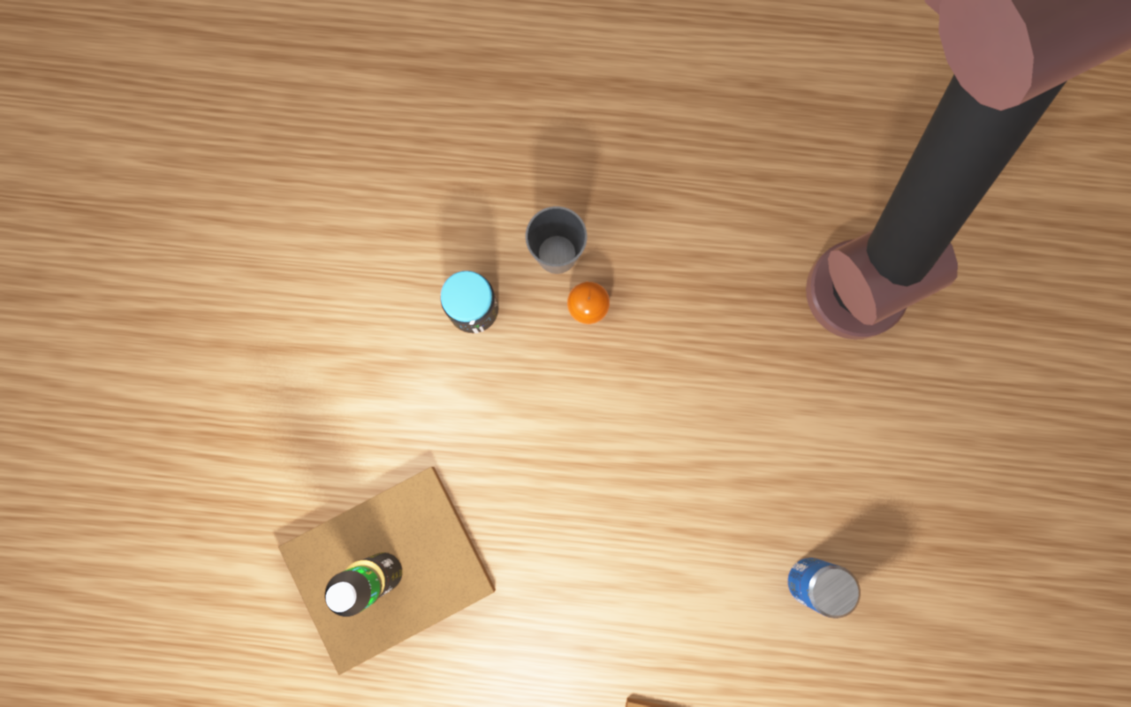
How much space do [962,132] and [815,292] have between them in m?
0.494

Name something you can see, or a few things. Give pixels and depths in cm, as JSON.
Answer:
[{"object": "bottle", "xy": [352, 590], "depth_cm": 102.0}, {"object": "jar", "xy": [469, 301], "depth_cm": 123.4}]

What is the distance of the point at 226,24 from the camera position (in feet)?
4.585

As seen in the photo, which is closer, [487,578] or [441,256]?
[487,578]

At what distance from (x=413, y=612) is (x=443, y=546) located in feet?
0.318

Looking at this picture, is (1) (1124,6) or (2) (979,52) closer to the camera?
(1) (1124,6)

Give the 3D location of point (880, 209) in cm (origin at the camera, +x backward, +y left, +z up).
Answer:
(-135.6, -46.6, 21.2)

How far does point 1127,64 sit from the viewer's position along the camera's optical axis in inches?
54.53

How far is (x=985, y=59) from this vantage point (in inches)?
28.09

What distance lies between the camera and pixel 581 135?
4.502 ft

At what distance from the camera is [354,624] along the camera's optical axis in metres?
1.246

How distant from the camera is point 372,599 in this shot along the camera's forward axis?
1.073m

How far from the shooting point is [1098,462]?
1.305 m

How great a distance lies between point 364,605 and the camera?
1044mm

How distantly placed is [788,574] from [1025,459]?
380mm

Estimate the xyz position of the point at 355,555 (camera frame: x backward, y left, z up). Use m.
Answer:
(-1.258, 0.288, -0.277)

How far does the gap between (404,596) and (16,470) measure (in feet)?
1.936

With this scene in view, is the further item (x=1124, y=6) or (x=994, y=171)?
(x=994, y=171)
